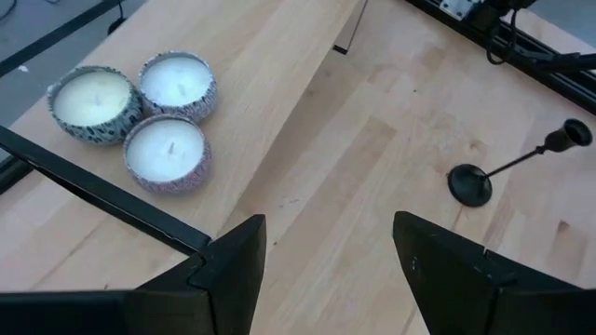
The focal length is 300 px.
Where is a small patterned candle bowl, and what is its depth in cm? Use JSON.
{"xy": [94, 98], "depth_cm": 23.4}
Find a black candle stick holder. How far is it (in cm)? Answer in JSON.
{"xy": [468, 180], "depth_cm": 45.0}
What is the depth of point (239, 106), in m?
0.286
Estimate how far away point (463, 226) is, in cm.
43.3
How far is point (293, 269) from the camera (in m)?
0.379
